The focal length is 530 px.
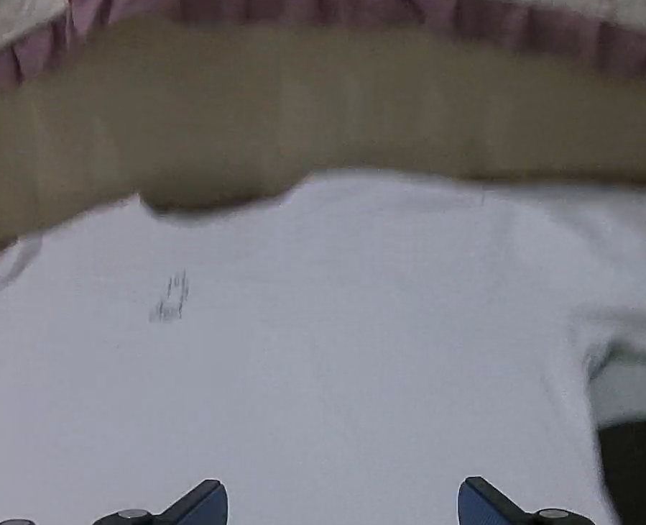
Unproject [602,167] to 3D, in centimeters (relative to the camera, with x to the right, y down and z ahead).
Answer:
(25.6, -9.8, 45.1)

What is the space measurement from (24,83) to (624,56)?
53.9cm

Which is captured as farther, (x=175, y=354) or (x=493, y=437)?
(x=175, y=354)

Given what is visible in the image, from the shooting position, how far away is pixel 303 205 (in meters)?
0.436

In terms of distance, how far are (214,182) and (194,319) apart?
8.07 inches

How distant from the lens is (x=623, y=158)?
44.3cm

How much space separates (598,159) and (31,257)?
534 millimetres

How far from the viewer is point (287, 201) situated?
17.61 inches

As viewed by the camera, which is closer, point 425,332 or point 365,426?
point 365,426

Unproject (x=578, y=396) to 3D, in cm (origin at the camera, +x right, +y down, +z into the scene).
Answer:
(12.5, 6.1, 23.5)

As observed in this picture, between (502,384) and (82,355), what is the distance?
9.90 inches

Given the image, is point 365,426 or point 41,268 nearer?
point 365,426

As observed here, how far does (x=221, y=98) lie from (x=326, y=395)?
0.306 metres

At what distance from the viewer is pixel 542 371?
254 millimetres

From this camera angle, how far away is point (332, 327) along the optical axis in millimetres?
304

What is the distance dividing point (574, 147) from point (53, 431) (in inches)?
18.22

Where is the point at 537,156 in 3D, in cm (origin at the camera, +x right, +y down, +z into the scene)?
(19.0, -10.2, 45.6)

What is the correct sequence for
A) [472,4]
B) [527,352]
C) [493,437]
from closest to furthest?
[493,437]
[527,352]
[472,4]

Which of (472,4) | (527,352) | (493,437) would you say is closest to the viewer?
(493,437)

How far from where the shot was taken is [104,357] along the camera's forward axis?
0.312 meters

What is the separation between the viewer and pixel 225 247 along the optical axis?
1.320 feet

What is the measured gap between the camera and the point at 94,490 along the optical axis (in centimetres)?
22.4

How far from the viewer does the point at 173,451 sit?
24.0 centimetres
